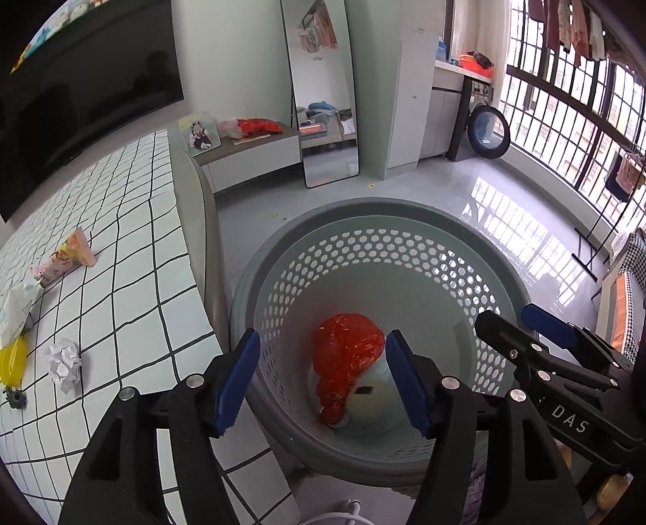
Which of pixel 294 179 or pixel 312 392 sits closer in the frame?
pixel 312 392

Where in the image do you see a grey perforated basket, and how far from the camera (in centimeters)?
(363, 250), 29.8 centimeters

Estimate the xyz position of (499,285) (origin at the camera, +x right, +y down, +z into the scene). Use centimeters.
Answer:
(18.0, 1.6, 20.6)

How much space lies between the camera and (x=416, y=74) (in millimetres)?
1064

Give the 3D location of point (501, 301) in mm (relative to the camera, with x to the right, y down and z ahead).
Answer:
(181, 31, 202)

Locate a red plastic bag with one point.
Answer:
[349,351]

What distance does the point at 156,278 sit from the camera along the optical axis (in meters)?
0.160

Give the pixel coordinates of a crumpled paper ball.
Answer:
[63,364]

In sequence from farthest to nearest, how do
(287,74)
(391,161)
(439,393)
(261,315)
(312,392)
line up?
(391,161)
(287,74)
(312,392)
(261,315)
(439,393)

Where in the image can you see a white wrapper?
(18, 311)

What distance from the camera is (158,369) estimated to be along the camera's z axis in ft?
0.383

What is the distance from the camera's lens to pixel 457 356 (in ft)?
0.875

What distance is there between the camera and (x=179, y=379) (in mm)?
115

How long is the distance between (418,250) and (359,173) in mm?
1558

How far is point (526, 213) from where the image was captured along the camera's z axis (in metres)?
1.491

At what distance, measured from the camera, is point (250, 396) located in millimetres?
129

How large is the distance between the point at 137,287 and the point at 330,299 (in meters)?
0.237

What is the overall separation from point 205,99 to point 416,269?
1.400 metres

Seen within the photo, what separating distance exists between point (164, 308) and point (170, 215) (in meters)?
0.112

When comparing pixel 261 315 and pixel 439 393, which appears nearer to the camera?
pixel 439 393

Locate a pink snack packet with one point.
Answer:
(67,257)

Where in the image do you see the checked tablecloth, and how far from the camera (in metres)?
(133,259), 0.174 metres

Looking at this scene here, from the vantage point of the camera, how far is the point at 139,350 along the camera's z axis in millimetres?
123
